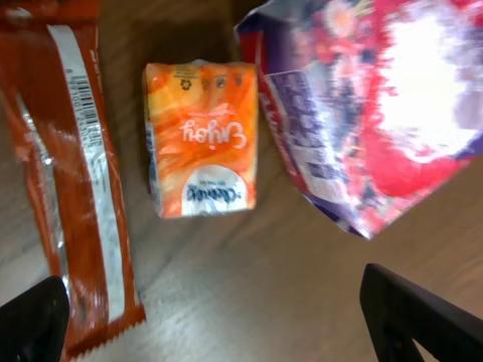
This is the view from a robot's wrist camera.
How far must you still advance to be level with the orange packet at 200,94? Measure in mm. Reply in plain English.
That'd be 76 mm.
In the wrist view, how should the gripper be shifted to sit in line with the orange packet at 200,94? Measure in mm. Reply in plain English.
2 mm to the left and 45 mm up should do it.
